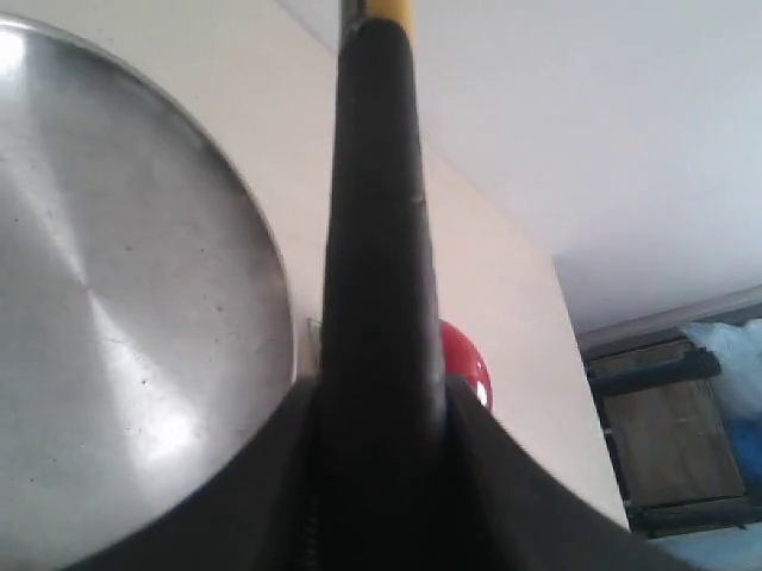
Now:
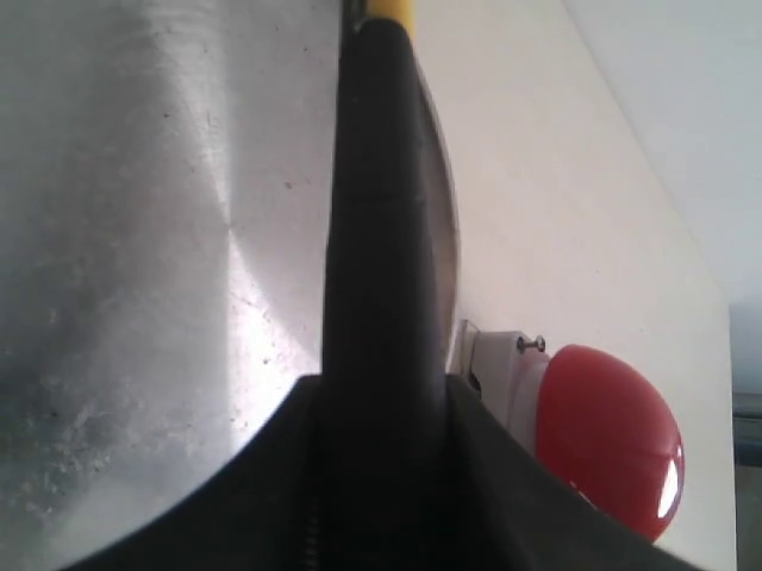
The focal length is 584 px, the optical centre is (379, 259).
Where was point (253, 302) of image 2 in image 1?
[121, 340]
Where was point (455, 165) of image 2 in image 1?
[268, 202]
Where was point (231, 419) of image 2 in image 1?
[127, 428]
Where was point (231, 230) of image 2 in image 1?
[90, 290]
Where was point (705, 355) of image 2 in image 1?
[539, 304]
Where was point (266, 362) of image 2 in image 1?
[144, 382]
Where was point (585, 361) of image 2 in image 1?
hidden
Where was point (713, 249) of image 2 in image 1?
[522, 217]
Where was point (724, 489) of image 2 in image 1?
[587, 410]
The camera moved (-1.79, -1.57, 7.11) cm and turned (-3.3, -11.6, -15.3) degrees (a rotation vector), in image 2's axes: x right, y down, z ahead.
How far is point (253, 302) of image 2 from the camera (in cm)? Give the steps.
In image 1: (121, 340)
Lens distortion: small
Without the rotation = (121, 340) rotated by (3.3, 11.6, 15.3) degrees = (245, 251)
Shift in y = 251 - 302 = -51 px
Pixels from centre = 251 - 259 = -8 px
Depth = (focal length * move down - pixels from centre * move ahead) / shift = (584 * (-1.57) - (-8) * 7.11) / (-51) = (-916.88 - (-56.88)) / (-51) = -860 / (-51) = 16.9 cm
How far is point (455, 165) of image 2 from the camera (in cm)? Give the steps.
In image 1: (268, 202)
Lens distortion: small
Without the rotation = (268, 202) rotated by (3.3, 11.6, 15.3) degrees = (409, 158)
Shift in x = 409 - 455 = -46 px
Pixels from centre = 409 - 379 = 30 px
Depth = (focal length * move right - pixels from centre * move ahead) / shift = (584 * (-1.79) - 30 * 7.11) / (-46) = (-1045.36 - 213.3) / (-46) = -1258.66 / (-46) = 27.4 cm
